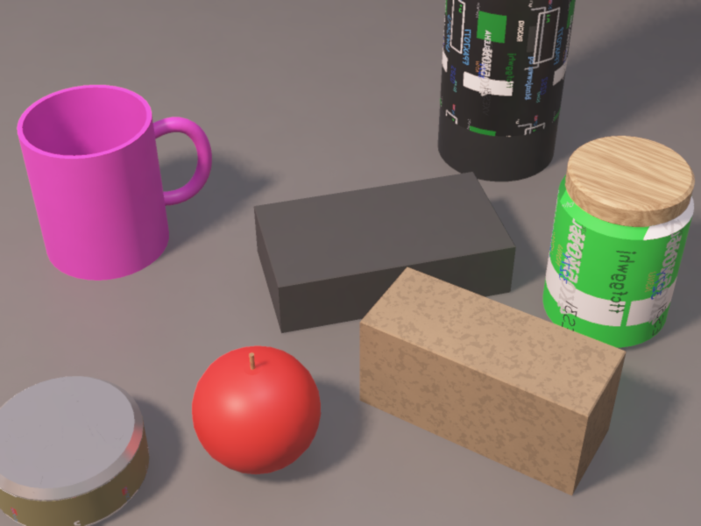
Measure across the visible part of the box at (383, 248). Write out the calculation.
Physical size: about 15.7 cm
Edge pixels: (262, 270), (504, 227)
Apparent size = sqrt((504 - 262)^2 + (270 - 227)^2) = 246 px
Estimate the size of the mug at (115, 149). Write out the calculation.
Physical size: about 12.3 cm
Edge pixels: (100, 85), (145, 268)
Apparent size = sqrt((145 - 100)^2 + (268 - 85)^2) = 188 px
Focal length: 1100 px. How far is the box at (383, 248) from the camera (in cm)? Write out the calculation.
Depth = focal length * physical size / apparent size = 1100 * 15.7 / 246 = 70.2 cm
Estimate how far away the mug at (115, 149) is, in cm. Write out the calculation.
Depth = focal length * physical size / apparent size = 1100 * 12.3 / 188 = 72.0 cm
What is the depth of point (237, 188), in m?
0.799
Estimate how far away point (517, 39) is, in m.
0.726
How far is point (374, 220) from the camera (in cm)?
70.5
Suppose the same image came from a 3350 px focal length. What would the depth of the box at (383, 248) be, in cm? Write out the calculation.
Depth = focal length * physical size / apparent size = 3350 * 15.7 / 246 = 213.8 cm
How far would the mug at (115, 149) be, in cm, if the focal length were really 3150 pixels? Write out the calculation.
Depth = focal length * physical size / apparent size = 3150 * 12.3 / 188 = 206.1 cm
